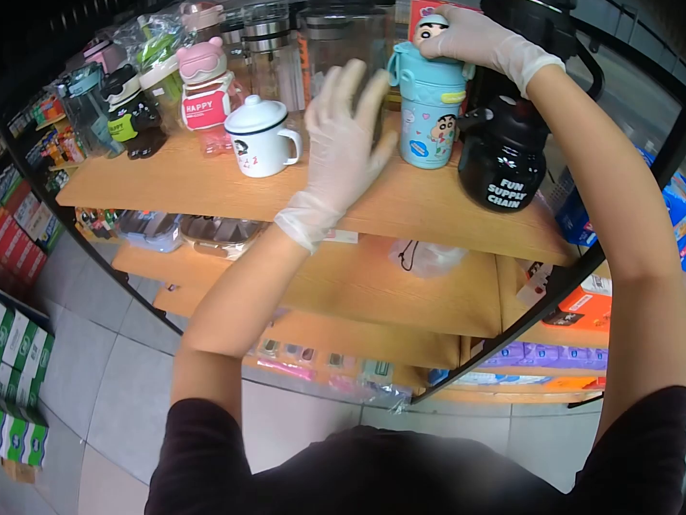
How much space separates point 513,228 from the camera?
0.338 metres

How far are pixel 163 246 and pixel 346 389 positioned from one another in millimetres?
939

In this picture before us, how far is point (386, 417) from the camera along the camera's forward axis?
1.157 m

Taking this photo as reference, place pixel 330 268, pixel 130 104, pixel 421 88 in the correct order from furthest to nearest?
pixel 330 268 → pixel 130 104 → pixel 421 88

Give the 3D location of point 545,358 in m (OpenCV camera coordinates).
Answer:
(0.586, 0.281, 0.669)

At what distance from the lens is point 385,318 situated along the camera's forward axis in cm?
58.2

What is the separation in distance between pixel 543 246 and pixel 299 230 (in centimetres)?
31.0

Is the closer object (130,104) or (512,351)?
(130,104)

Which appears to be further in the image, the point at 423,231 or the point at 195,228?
the point at 195,228

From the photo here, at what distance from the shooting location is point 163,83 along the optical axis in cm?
40.0

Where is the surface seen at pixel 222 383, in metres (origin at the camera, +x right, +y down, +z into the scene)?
(-0.121, 0.124, 0.260)

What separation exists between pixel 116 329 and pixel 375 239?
65.62 inches

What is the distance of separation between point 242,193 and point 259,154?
0.065 m

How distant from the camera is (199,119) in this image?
0.361 meters

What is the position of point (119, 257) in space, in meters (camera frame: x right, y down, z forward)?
(-0.626, -0.010, 0.658)

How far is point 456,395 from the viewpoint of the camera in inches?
48.06

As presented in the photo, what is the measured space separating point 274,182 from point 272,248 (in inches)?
5.14

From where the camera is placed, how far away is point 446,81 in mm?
290

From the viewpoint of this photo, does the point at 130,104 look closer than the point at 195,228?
Yes

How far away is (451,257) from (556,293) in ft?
0.727

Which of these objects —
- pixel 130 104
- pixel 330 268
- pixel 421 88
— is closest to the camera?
pixel 421 88

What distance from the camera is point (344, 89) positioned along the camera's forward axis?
26.9 cm

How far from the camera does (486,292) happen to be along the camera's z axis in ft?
1.932
